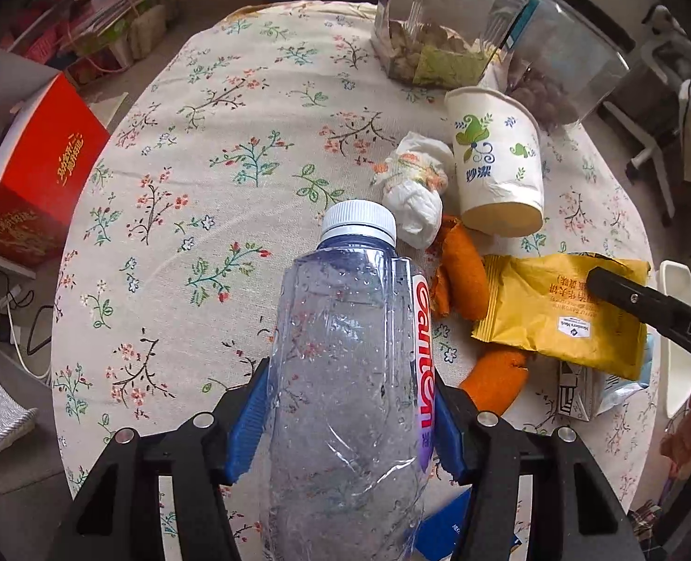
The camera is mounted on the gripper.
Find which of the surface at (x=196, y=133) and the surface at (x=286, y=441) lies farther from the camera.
The surface at (x=196, y=133).
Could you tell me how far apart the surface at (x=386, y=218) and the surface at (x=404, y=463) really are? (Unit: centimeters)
8.7 centimetres.
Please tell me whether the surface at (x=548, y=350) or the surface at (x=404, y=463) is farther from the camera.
The surface at (x=548, y=350).
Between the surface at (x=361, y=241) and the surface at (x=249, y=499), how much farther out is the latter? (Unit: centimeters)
2.3 centimetres.
